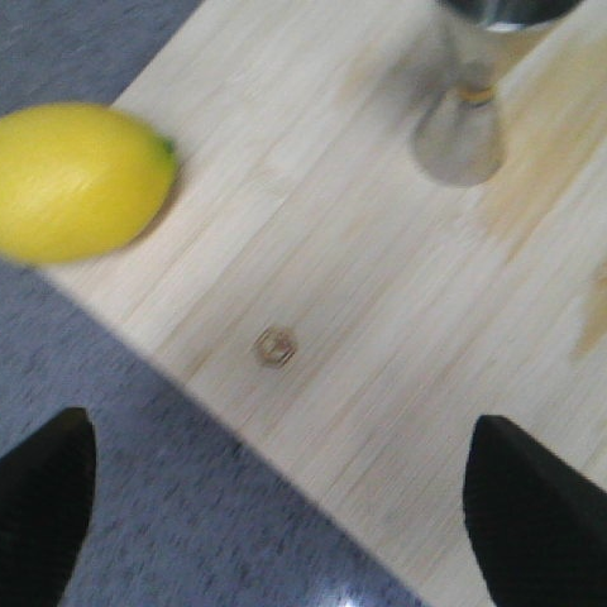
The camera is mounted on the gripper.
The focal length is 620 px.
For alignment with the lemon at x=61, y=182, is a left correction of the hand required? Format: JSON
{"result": true}
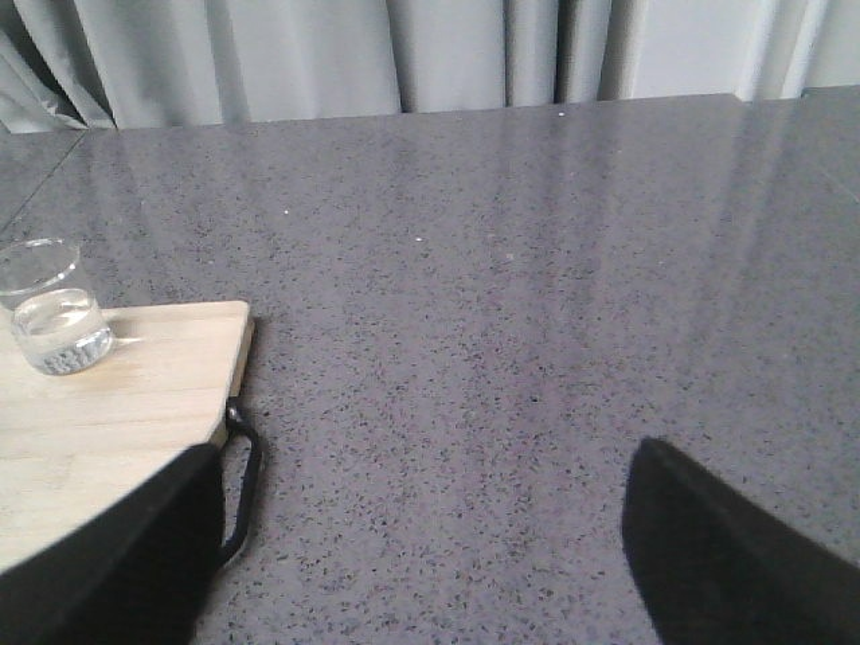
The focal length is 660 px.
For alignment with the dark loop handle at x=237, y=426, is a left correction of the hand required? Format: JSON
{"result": true}
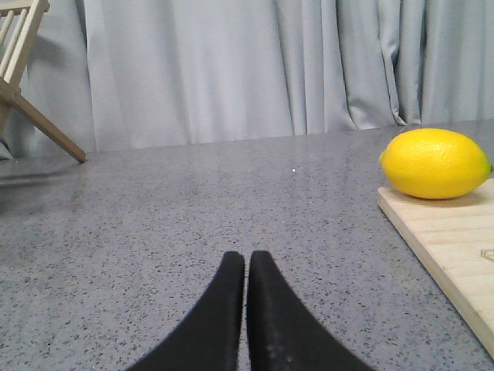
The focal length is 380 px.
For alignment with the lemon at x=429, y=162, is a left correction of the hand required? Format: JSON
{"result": false}
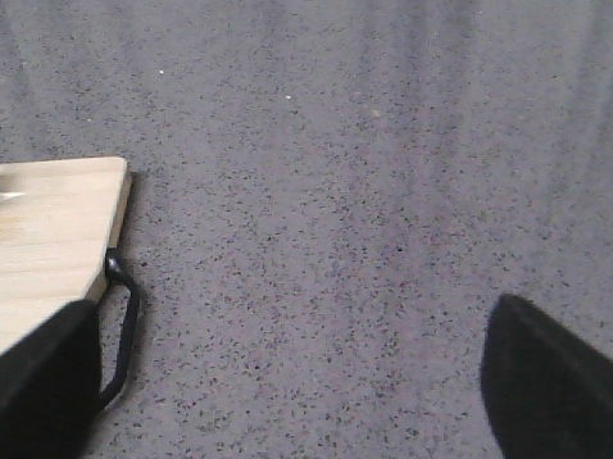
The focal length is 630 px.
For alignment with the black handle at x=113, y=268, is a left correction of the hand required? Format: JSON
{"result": true}
